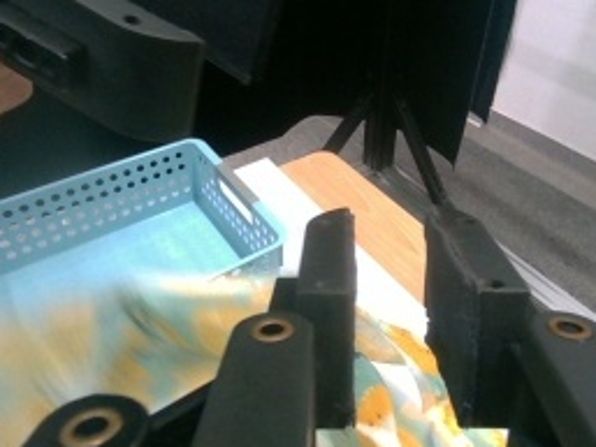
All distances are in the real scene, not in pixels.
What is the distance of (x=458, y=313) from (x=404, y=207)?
1.587 metres

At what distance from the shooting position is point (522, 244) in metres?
1.455

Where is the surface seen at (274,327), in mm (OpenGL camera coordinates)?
(-3, -15, -73)

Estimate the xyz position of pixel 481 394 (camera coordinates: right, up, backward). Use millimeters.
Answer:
(28, -26, -75)

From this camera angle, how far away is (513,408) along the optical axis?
73mm

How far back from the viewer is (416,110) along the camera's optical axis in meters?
1.573

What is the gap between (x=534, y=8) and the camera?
1.595m

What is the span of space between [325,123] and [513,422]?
1.952m

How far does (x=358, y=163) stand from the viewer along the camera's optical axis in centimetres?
182.3

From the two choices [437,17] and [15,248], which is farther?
[437,17]

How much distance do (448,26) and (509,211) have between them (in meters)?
0.612

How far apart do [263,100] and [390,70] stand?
1.359ft

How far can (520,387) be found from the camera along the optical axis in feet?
0.232

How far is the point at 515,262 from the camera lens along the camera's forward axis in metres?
1.379

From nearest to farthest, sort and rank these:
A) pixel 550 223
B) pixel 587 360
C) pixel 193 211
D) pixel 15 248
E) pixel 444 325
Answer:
1. pixel 587 360
2. pixel 444 325
3. pixel 15 248
4. pixel 193 211
5. pixel 550 223

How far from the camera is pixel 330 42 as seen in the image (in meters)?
1.421

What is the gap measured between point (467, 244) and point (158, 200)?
552 millimetres

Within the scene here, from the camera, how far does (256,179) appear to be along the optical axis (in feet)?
2.165

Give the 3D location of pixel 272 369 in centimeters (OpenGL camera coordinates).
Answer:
(-0.3, -1.8, -6.4)

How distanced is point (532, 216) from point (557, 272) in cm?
23.8

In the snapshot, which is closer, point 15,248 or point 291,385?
point 291,385

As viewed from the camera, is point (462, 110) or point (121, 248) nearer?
point (121, 248)

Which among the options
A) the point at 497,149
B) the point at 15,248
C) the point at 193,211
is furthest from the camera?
the point at 497,149
